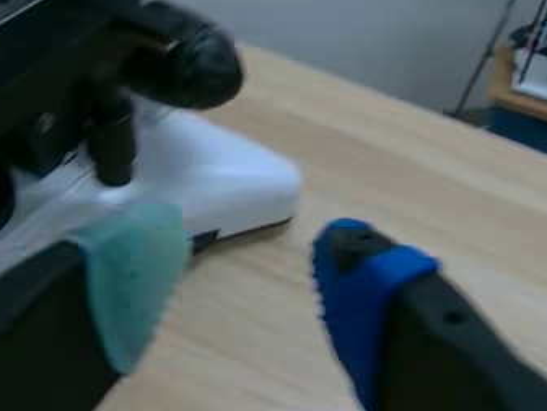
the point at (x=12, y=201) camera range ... 33.5cm
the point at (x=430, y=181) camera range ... 50.2cm
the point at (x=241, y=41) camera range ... 137.7cm
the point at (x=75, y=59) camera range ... 26.5cm
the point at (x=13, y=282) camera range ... 9.2cm
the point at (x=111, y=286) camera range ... 10.7cm
